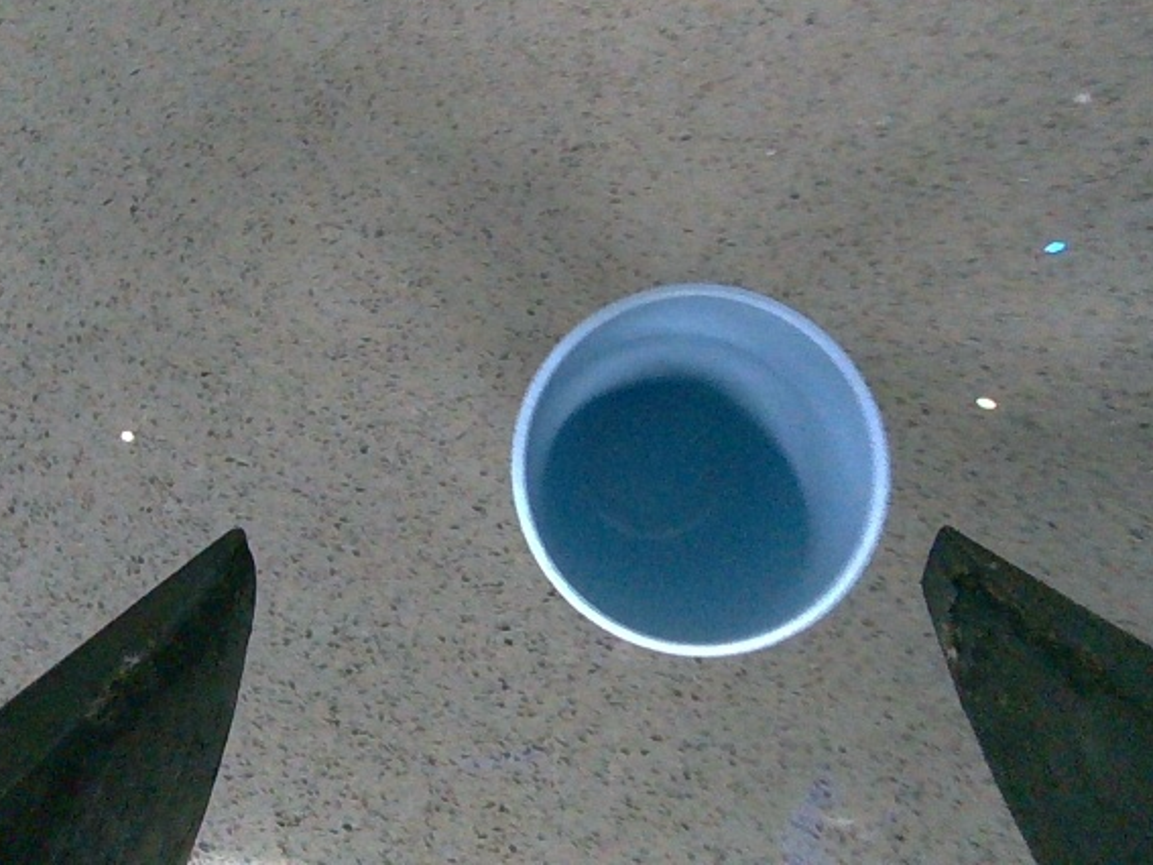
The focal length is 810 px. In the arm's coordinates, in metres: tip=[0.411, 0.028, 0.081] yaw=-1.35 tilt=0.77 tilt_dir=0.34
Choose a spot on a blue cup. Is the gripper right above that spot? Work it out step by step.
Blue cup: at (700, 446)
Where the gripper would land: (579, 571)
Gap right in the image ≈ 0.039 m
Gap up in the image ≈ 0.042 m
Image right, in the arm's axes = (cos(yaw), sin(yaw)) = (cos(-1.35), sin(-1.35)) = (0.219, -0.976)
Image up, in the arm's axes = (-sin(yaw), cos(yaw)) = (0.976, 0.219)
Move = gap right * image right + gap up * image up = 0.039 * (0.219, -0.976) + 0.042 * (0.976, 0.219) = (0.050, -0.029) m
New position = tip + move = (0.411, 0.028) + (0.050, -0.029) = (0.461, -0.001) m
Distance to move = sqrt(0.050^2 + (-0.029)^2) = 0.058 m
Lined up (within 0.02 m)? 0.058 >= 0.02, so no
